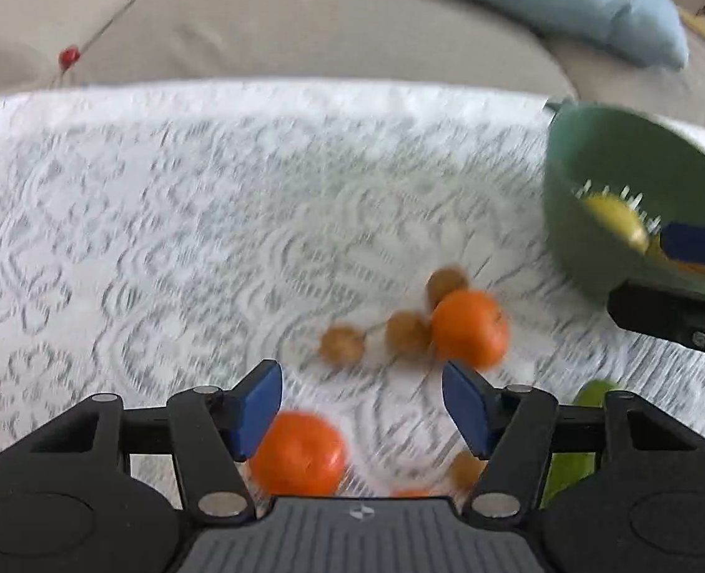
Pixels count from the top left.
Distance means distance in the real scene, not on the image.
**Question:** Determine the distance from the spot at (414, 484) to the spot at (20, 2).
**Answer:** About 87.0 cm.

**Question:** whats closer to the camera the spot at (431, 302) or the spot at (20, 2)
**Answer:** The spot at (431, 302).

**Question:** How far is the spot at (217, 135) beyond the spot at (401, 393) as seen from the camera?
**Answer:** About 13.5 cm.

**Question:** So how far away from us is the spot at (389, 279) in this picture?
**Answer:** About 30.5 cm.

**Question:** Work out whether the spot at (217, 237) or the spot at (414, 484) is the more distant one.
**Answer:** The spot at (217, 237).

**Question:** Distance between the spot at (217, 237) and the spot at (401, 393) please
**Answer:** About 16.6 cm.

